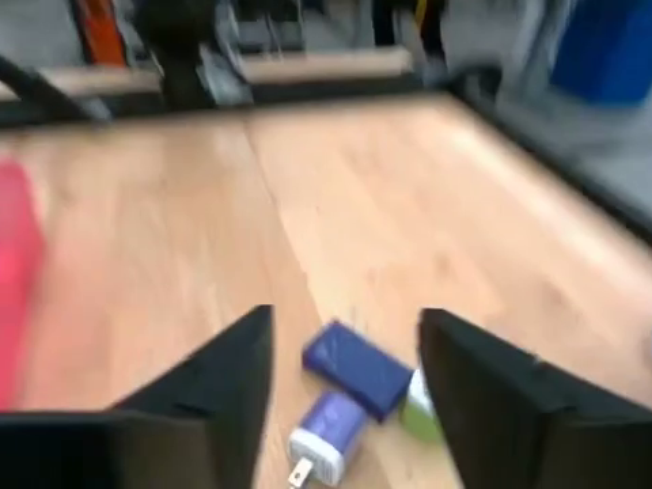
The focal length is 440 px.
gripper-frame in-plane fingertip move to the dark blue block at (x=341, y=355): 0.5 inches right / 3.8 inches down
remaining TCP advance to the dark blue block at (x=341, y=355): 5.0 inches
